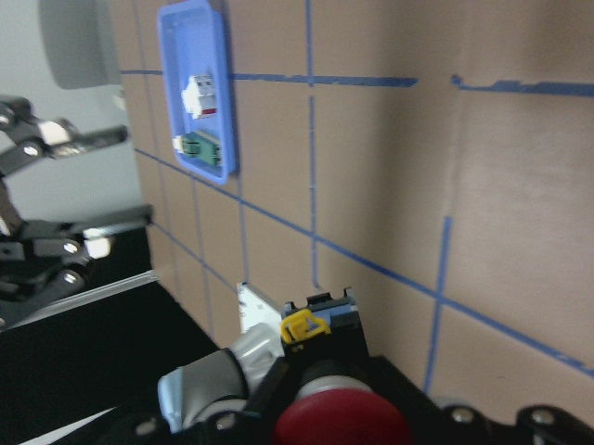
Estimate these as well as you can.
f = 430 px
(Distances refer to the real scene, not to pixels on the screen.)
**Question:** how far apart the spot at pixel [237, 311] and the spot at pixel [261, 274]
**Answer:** About 19.5 cm, straight-line.

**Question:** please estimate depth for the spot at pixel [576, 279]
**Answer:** Somewhere near 37.7 cm.

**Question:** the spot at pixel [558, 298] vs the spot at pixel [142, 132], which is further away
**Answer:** The spot at pixel [142, 132] is more distant.

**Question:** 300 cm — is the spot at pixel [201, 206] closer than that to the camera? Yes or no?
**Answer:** Yes

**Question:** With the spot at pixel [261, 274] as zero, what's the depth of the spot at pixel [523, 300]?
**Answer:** Depth difference is -45.9 cm.

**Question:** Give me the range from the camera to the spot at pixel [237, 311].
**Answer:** Maybe 103.1 cm.

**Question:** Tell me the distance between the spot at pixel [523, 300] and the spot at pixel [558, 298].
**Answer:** Approximately 3.4 cm.

